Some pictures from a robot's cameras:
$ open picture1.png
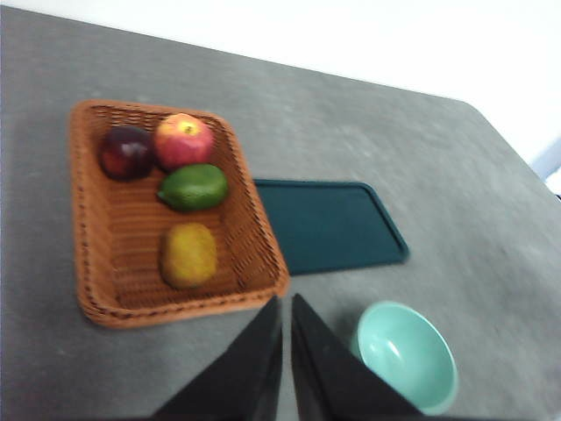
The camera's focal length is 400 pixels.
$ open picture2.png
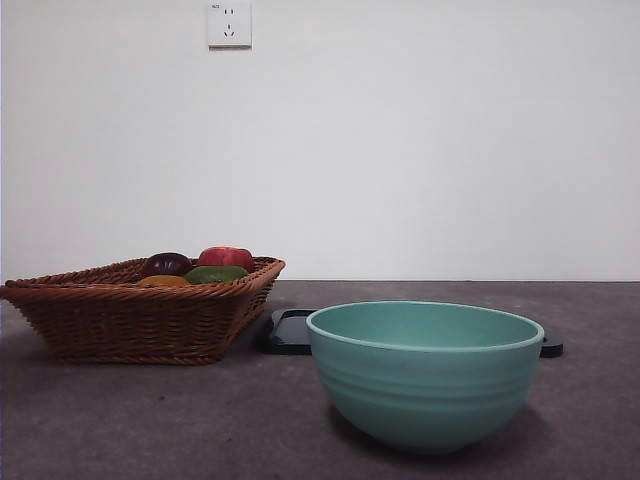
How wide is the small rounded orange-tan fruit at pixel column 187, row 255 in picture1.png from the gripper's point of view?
0.056 meters.

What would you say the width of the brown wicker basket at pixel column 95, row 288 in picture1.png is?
0.197 meters.

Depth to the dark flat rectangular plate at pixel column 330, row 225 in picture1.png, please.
0.591 meters.

